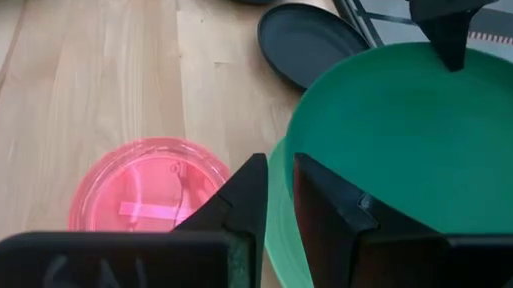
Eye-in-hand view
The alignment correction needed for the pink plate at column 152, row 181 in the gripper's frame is 103 millimeters to the left and 121 millimeters down.
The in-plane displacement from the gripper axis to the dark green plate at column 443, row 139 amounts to 194 millimeters to the right and 91 millimeters down.
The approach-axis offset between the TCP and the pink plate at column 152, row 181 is 175 millimeters.
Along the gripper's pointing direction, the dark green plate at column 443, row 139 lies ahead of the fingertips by 206 millimeters.
